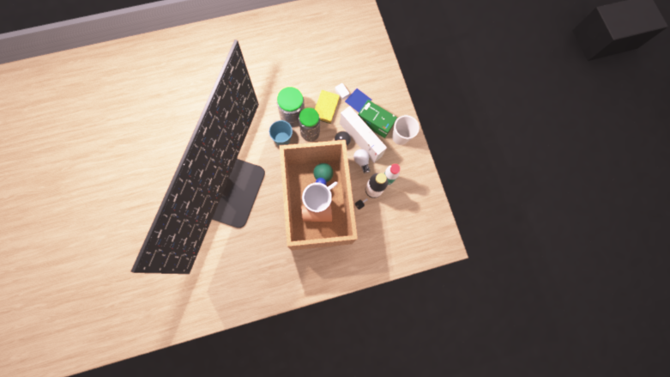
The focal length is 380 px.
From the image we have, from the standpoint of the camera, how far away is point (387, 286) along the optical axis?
1.97 meters

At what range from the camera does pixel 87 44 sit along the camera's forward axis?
4.484ft

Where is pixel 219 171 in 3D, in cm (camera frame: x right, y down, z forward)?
(-32.8, -4.9, 107.4)

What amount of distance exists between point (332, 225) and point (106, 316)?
0.75m

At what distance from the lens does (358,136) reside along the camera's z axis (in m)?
1.27

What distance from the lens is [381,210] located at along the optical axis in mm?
1286

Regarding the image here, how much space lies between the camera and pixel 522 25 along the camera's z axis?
2.36 meters

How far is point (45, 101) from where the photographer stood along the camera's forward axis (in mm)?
1317

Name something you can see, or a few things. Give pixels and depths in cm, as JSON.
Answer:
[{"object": "tile", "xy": [357, 100], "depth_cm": 137.2}, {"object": "cup", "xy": [405, 130], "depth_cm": 134.0}, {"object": "ball", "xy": [323, 172], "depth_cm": 123.6}, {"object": "bottle", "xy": [376, 185], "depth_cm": 117.2}]

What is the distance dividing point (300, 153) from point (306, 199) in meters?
0.15

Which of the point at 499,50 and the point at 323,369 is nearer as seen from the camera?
the point at 323,369

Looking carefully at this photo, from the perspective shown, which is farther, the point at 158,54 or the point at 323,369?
the point at 323,369

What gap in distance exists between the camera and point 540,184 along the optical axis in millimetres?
2130

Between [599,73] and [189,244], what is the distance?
250.4 cm

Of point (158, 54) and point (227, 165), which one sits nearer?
point (227, 165)

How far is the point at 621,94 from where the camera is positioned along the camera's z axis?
7.482 feet

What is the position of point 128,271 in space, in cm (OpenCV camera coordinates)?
(-65.4, 26.3, 120.3)

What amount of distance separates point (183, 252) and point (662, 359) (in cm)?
234.1
